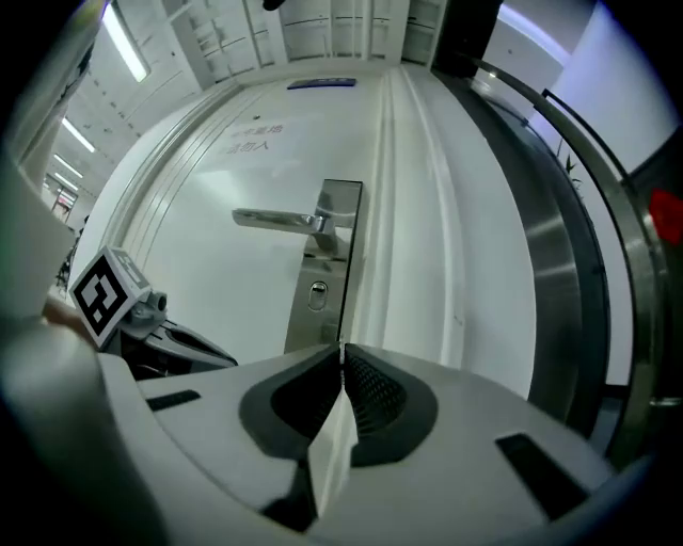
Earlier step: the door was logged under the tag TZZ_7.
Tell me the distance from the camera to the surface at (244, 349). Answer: 18.5 cm.
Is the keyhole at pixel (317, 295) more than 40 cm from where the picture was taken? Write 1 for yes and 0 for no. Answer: 0
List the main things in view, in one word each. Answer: Door, handle, lock, gripper, marker, lights, railing
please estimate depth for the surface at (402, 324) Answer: 15.4 cm.
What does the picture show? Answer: A gripper points at a white door with a metal lever handle, with a black-and-white marker cube to the left and ceiling lights above.
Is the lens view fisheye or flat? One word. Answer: Fisheye
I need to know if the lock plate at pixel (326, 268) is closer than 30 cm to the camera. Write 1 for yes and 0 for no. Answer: 1
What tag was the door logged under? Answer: It was TZZ_7.
